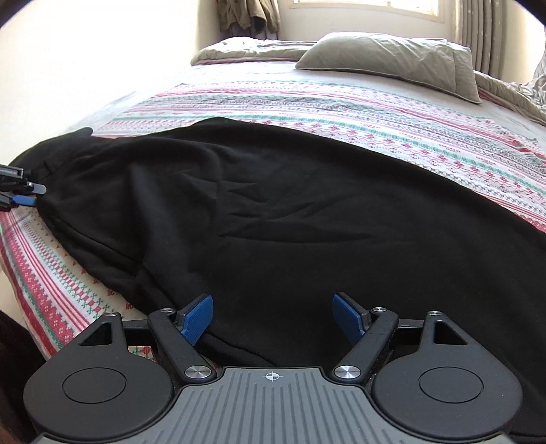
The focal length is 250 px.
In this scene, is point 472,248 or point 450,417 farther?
point 472,248

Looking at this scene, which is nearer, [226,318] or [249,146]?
[226,318]

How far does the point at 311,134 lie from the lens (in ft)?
1.005

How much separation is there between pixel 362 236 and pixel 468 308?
0.349 ft

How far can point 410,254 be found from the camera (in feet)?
0.594

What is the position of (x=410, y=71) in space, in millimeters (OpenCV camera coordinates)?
(423, -517, 591)

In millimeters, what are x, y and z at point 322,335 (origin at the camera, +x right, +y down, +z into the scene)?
(29, 64, 150)

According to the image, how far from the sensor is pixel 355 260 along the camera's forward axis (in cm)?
18.4

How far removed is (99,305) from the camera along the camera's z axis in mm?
174

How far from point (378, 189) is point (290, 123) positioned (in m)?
0.210

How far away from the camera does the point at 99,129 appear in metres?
0.544

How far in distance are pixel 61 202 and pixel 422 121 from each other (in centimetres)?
63.5

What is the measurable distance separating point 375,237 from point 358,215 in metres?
0.028

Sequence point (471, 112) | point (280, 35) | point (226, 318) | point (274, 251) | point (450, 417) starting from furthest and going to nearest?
point (280, 35) > point (471, 112) > point (274, 251) > point (226, 318) > point (450, 417)

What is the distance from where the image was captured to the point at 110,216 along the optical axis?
0.798 feet

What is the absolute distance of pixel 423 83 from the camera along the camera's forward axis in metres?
0.591

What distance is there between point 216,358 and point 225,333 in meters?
0.019

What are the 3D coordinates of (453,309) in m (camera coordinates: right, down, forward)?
(0.128, 0.054, 0.145)

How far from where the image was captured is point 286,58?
92.6 cm

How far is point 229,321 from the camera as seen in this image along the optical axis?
0.162 m

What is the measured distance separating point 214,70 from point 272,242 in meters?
1.037

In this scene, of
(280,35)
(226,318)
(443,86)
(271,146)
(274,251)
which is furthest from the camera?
(280,35)

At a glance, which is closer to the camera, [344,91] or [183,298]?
[183,298]
